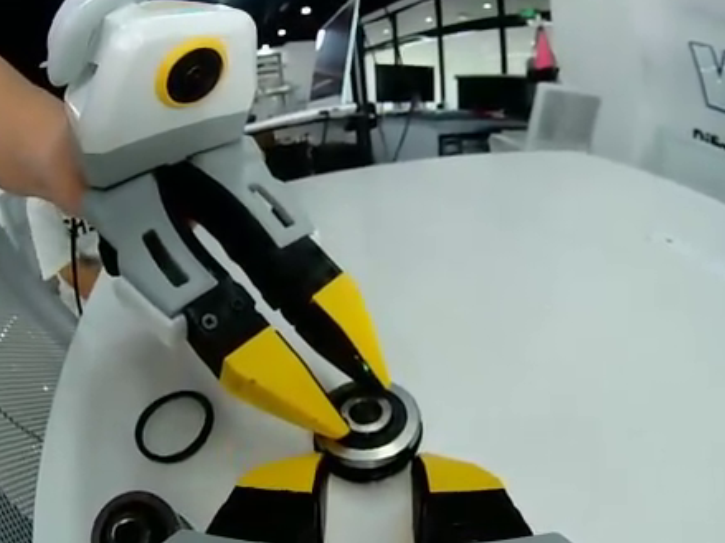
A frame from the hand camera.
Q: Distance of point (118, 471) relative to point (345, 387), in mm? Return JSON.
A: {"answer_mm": 118}
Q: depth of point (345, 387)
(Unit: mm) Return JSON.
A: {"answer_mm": 136}
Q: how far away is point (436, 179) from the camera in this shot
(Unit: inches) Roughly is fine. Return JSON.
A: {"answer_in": 21}
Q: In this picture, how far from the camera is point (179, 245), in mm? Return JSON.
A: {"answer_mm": 110}
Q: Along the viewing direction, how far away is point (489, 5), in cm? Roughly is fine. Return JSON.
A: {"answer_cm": 254}
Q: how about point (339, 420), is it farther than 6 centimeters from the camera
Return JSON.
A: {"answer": true}
